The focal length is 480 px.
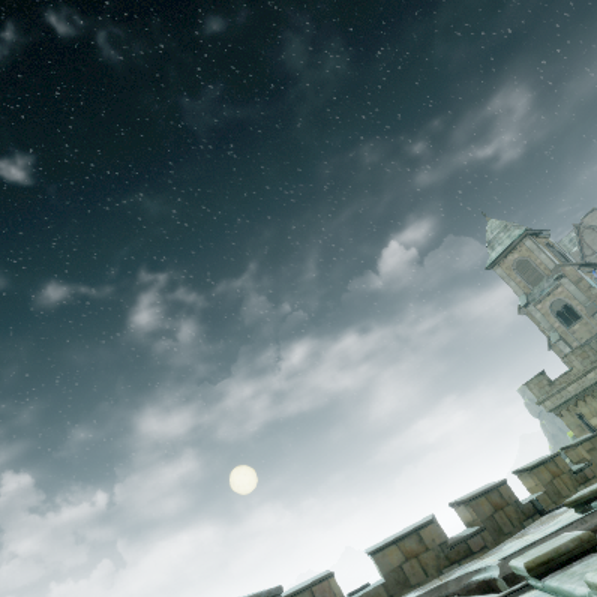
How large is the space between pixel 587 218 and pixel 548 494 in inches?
3284

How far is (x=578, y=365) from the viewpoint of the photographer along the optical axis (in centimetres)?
2943

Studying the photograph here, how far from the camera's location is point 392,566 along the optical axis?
14142 mm

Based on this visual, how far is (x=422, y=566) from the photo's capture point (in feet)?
46.1

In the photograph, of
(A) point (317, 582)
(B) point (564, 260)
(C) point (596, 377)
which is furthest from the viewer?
(B) point (564, 260)

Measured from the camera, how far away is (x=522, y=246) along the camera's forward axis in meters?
55.8

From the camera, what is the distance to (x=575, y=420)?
29.8 metres

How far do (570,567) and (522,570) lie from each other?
57cm

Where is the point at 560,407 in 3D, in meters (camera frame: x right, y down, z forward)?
(15.21, 6.74, 30.27)

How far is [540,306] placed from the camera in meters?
53.7

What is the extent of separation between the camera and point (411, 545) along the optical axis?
14.3m

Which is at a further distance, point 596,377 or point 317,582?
point 596,377

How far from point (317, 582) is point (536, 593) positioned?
897 centimetres

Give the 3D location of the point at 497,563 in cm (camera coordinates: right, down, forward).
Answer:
(407, 561, 1015)

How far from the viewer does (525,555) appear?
21.5ft

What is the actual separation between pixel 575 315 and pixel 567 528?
5284 cm

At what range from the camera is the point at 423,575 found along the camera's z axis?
13.9 metres

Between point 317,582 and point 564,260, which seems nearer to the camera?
point 317,582

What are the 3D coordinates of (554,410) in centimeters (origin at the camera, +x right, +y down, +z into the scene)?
(1499, 698, 3048)

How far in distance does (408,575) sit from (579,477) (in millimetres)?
8389

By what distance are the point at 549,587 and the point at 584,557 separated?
700 millimetres

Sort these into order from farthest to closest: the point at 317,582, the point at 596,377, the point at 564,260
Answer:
the point at 564,260 > the point at 596,377 > the point at 317,582
